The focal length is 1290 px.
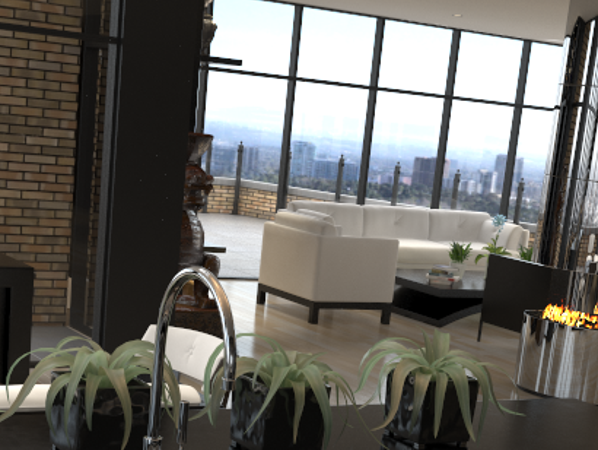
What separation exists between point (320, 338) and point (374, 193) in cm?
404

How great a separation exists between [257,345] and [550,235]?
2.35m

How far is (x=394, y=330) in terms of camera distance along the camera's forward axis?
11097 mm

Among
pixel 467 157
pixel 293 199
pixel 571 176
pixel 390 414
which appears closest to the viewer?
pixel 390 414

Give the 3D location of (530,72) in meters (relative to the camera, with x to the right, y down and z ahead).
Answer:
(2.59, -1.67, 15.01)

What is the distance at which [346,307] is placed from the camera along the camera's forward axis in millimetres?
11165

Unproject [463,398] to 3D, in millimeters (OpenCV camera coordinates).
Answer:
(349, 363, 2718)

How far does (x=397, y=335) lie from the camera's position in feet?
35.7

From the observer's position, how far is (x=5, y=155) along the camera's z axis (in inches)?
314

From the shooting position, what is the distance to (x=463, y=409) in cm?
271

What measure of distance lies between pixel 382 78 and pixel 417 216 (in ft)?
4.85

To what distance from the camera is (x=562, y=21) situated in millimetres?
12103

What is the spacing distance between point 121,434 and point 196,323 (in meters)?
6.81

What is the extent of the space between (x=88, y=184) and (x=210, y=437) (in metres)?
5.77

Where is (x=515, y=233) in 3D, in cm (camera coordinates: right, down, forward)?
(232, 9, 1403)

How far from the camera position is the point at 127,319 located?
27.5ft

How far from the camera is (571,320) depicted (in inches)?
346

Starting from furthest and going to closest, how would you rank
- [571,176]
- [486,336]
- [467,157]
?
[467,157] > [486,336] > [571,176]

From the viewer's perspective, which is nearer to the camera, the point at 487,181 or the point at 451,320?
the point at 451,320

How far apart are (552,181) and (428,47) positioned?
561 cm

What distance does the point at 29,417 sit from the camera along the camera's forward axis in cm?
267

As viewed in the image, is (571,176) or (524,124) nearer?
(571,176)

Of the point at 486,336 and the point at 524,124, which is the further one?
the point at 524,124
